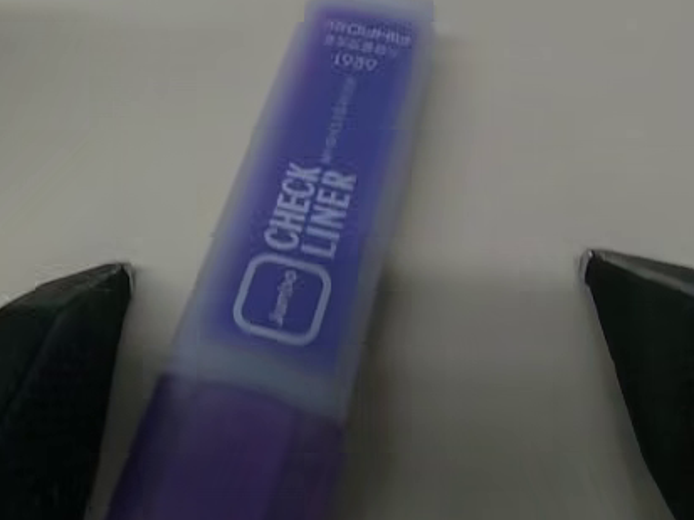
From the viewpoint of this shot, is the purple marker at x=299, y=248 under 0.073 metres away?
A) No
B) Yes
A
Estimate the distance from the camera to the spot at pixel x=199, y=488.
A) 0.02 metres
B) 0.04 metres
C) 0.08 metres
C
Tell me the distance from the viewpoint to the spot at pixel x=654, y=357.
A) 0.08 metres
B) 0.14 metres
A
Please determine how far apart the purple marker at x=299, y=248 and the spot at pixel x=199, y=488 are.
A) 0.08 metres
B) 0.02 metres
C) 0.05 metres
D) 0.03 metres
D
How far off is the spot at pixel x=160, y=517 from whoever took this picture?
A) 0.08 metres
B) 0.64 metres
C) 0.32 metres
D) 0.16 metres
A
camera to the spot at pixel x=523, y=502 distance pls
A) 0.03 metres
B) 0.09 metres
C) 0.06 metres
B
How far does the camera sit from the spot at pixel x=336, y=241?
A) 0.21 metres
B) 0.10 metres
B
